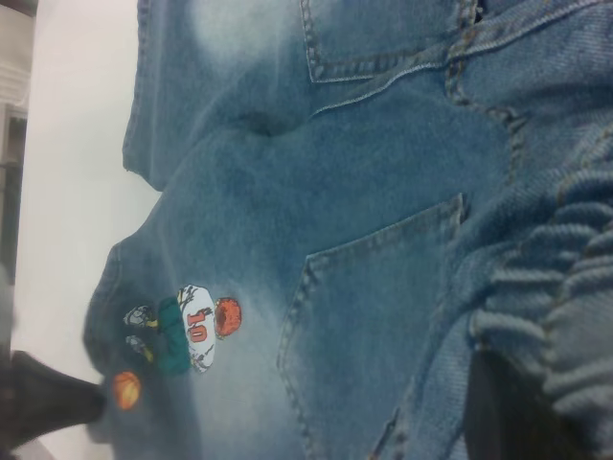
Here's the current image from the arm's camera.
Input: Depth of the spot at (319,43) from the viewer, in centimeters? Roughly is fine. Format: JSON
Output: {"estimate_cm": 32}
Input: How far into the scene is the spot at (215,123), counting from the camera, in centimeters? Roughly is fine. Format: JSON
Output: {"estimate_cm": 39}
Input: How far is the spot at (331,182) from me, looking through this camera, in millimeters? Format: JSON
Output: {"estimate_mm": 304}
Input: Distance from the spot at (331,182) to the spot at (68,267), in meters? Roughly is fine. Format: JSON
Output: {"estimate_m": 0.48}
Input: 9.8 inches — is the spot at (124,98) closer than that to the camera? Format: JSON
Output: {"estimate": false}
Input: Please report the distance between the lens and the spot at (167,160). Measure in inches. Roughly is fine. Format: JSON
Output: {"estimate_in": 18}
